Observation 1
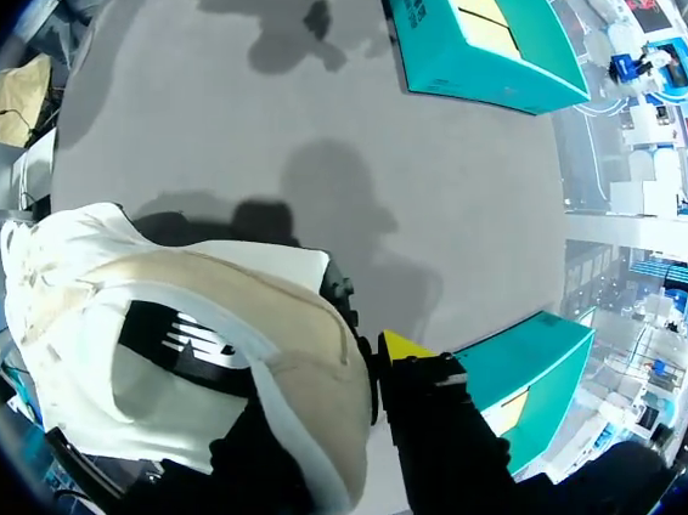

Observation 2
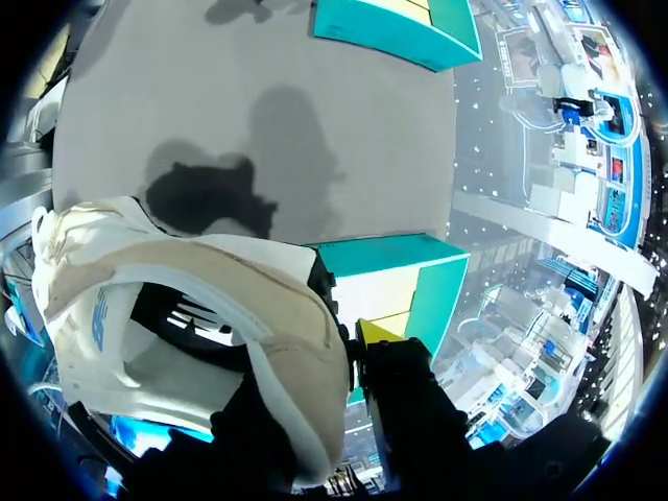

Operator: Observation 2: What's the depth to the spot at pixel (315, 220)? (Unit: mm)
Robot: 398
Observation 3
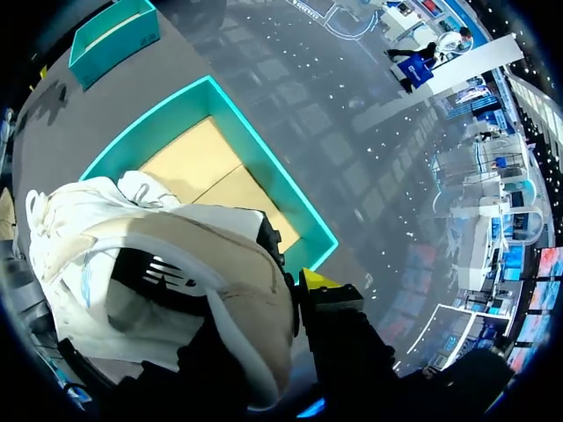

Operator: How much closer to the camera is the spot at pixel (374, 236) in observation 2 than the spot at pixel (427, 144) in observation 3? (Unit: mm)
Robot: 253
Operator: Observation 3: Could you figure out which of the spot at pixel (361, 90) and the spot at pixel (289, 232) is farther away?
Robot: spot at pixel (361, 90)
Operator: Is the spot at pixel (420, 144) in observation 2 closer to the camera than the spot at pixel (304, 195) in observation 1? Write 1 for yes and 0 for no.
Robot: 0
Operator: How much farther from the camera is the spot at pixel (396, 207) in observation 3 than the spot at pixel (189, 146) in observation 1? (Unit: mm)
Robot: 310
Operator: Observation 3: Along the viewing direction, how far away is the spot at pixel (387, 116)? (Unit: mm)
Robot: 596
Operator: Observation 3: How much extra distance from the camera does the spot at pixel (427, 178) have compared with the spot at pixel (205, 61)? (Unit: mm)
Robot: 296
